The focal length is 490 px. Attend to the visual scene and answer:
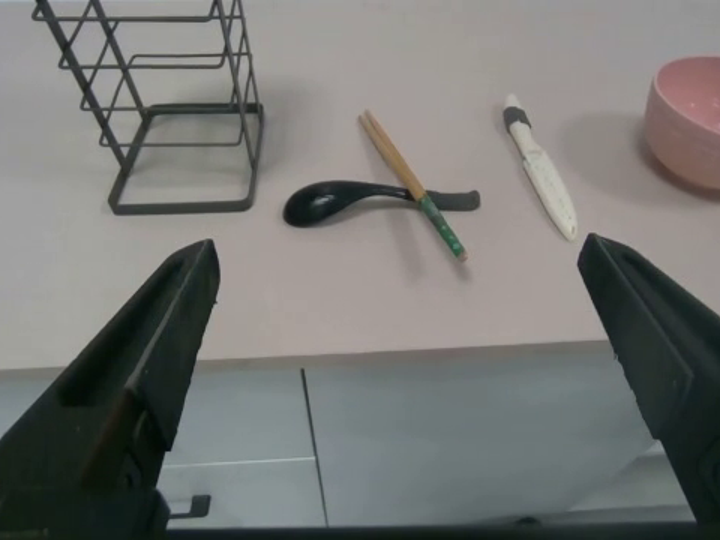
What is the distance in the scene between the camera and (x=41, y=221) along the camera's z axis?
38.8 cm

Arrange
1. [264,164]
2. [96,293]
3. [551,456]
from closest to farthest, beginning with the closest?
[96,293]
[264,164]
[551,456]

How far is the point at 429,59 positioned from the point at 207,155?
1.023 ft

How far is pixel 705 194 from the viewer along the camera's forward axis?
44.1 centimetres

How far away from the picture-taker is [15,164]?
0.435m

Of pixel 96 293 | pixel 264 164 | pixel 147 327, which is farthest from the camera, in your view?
pixel 264 164

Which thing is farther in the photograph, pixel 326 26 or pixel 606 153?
pixel 326 26

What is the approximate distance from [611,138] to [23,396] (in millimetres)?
570

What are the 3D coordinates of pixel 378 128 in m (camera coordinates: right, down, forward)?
(0.018, -0.135, 0.468)

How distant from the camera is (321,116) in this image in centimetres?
50.1

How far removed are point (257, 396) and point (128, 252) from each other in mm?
145

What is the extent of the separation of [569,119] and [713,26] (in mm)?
414

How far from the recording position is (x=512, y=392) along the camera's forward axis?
1.332 feet

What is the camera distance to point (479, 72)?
58.3 centimetres

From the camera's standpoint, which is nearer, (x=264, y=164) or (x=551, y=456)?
(x=264, y=164)

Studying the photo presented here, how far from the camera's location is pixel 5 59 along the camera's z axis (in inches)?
22.16

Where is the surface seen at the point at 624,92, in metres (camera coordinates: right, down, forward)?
(0.312, -0.209, 0.570)

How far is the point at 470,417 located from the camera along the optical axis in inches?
17.56

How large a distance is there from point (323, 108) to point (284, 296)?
251 mm

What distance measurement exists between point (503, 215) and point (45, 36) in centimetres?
59.1

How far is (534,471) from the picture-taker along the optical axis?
0.617 metres

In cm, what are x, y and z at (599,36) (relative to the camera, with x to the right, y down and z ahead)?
(33.3, -32.4, 67.4)
